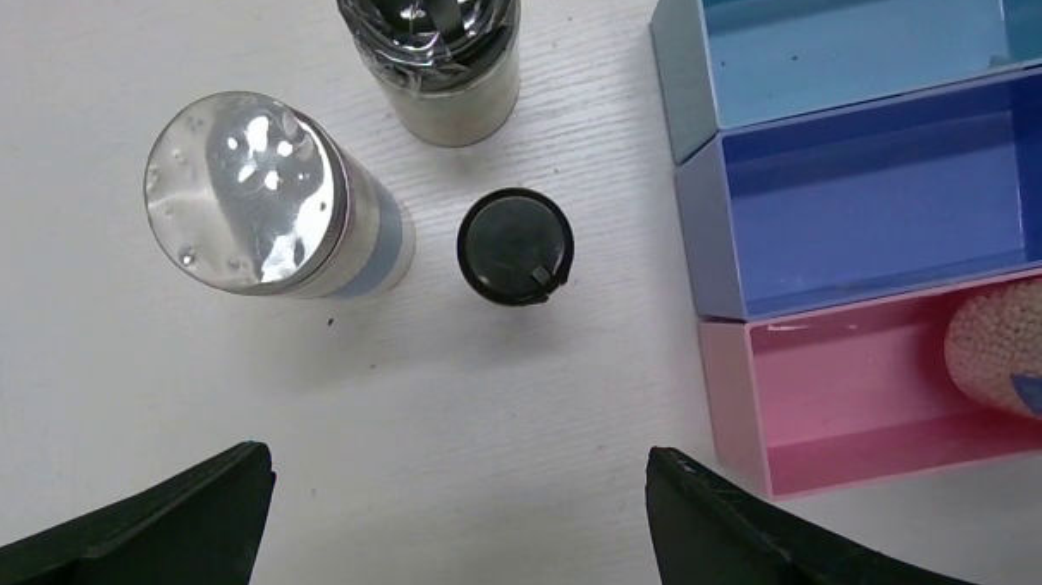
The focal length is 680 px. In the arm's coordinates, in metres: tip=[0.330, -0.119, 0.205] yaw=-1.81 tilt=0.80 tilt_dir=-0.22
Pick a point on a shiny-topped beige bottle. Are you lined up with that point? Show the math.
Shiny-topped beige bottle: pixel (437, 43)
Going straight down, the gripper lands at: (478, 383)
Offset right in the picture ≈ -0.012 m
Offset up in the picture ≈ 0.124 m
Picture right, in the arm's axes = (cos(yaw), sin(yaw)) = (cos(-1.81), sin(-1.81)) = (-0.237, -0.972)
Picture up, in the arm's axes = (-sin(yaw), cos(yaw)) = (0.972, -0.237)
Move = offset right * picture right + offset up * picture up = -0.012 * (-0.237, -0.972) + 0.124 * (0.972, -0.237) = (0.123, -0.018) m
Target = tip + move = (0.330, -0.119) + (0.123, -0.018) = (0.453, -0.137) m
Length of the move = sqrt(0.123^2 + (-0.018)^2) = 0.124 m
Lined up (within 0.02 m)? 0.124 >= 0.02, so no
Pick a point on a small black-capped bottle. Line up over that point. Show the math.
Small black-capped bottle: pixel (516, 246)
Going straight down, the gripper lands at: (478, 383)
Offset right in the picture ≈ 0.016 m
Offset up in the picture ≈ 0.057 m
Picture right, in the arm's axes = (cos(yaw), sin(yaw)) = (cos(-1.81), sin(-1.81)) = (-0.237, -0.972)
Picture up, in the arm's axes = (-sin(yaw), cos(yaw)) = (0.972, -0.237)
Move = offset right * picture right + offset up * picture up = 0.016 * (-0.237, -0.972) + 0.057 * (0.972, -0.237) = (0.052, -0.029) m
Target = tip + move = (0.330, -0.119) + (0.052, -0.029) = (0.382, -0.148) m
Length of the move = sqrt(0.052^2 + (-0.029)^2) = 0.060 m
Lined up before the move (within 0.02 m)? 0.060 >= 0.02, so no
